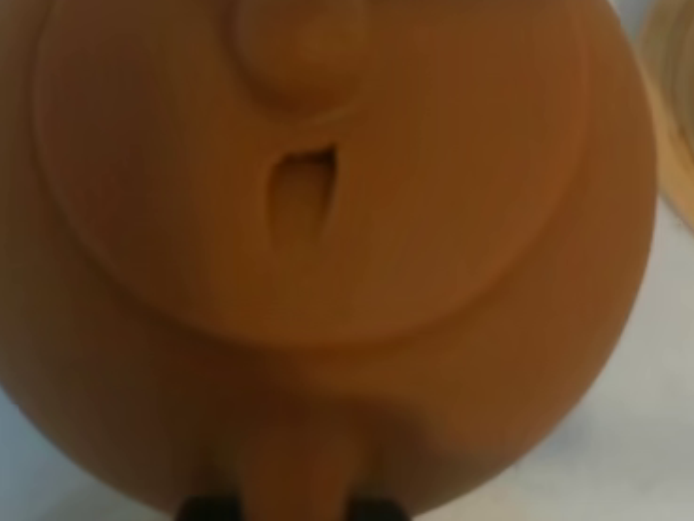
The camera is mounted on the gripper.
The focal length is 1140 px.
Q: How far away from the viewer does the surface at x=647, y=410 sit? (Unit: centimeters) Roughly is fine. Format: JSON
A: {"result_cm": 20}
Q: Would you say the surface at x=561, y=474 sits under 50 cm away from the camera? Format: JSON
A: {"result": true}
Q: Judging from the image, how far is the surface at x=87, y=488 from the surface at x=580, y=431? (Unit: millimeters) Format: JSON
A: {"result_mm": 86}
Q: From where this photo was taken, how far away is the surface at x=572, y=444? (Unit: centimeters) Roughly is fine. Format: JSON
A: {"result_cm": 20}
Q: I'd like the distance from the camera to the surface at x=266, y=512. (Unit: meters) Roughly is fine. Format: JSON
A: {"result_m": 0.10}
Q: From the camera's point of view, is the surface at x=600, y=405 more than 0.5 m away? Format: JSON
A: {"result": false}
